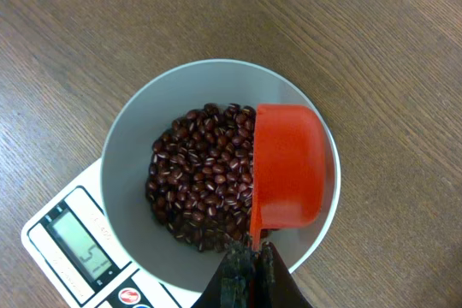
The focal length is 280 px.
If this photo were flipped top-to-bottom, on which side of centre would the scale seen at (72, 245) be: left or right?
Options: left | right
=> left
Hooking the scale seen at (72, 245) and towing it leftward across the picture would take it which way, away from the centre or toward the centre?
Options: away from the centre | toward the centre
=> away from the centre
